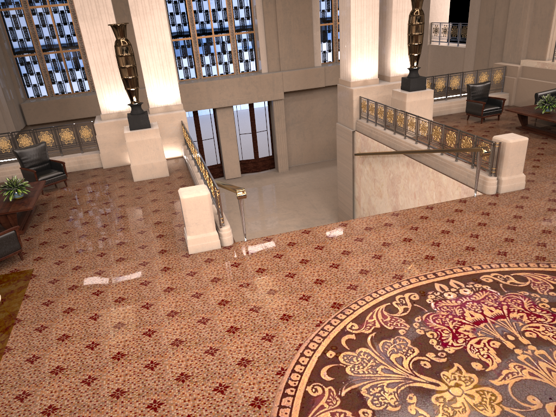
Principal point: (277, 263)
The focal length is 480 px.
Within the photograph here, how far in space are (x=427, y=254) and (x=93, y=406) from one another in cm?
413

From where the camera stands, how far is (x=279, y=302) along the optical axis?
207 inches

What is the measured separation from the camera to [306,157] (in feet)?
63.9

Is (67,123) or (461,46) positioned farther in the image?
(67,123)

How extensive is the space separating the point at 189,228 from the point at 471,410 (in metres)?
4.07

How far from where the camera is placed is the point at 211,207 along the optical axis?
6314 millimetres

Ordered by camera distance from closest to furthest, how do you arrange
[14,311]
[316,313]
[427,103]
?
[316,313] < [14,311] < [427,103]

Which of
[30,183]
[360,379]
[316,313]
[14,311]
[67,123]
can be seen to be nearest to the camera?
[360,379]

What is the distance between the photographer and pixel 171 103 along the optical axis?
1057 centimetres

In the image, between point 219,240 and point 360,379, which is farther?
point 219,240

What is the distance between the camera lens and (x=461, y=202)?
286 inches

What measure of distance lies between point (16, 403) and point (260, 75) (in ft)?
49.6

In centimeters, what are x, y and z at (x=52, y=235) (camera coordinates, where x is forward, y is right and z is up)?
(744, -351, 44)

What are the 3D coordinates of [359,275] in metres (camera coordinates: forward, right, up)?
(5.64, 0.96, -0.14)

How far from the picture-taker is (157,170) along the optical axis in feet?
31.3

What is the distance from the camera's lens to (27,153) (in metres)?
9.22

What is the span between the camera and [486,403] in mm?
3769

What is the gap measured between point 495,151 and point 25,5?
49.3ft

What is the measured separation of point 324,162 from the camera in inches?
772

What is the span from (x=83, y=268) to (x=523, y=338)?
17.2ft

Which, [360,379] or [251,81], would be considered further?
[251,81]

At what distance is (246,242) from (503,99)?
26.6ft

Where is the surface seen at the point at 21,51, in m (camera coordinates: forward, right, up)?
(15.53, -8.33, 6.89)
